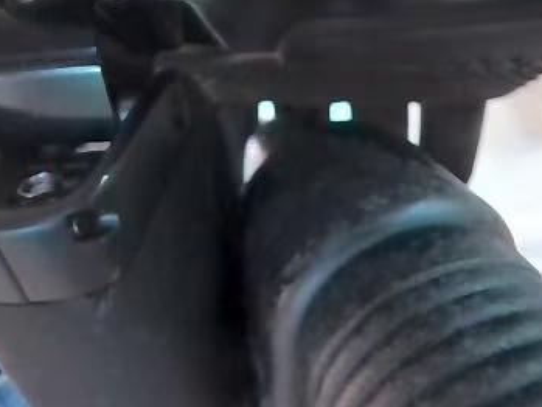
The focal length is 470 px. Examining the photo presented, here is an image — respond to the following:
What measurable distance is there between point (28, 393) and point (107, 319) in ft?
0.06

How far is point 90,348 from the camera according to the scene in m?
0.07

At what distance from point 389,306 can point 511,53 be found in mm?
38

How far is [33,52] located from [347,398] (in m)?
0.06

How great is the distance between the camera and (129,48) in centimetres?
6.6

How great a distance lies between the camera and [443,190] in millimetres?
75

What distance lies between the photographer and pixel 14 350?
0.07 m

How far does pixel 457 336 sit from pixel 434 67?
3.7 cm

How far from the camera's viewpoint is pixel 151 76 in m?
0.07

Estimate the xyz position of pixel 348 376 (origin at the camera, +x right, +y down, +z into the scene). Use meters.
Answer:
(0.011, 0.025, 0.065)

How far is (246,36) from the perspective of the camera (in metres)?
0.06

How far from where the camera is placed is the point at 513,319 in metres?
0.06

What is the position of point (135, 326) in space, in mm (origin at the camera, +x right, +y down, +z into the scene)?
(-19, 17, 65)

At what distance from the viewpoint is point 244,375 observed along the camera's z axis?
0.264 feet

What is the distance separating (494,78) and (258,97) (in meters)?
0.03

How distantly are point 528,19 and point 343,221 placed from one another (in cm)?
3.6

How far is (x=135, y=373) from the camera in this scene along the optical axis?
6.8 centimetres

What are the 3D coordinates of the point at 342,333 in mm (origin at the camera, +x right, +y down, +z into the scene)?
(11, 19, 67)
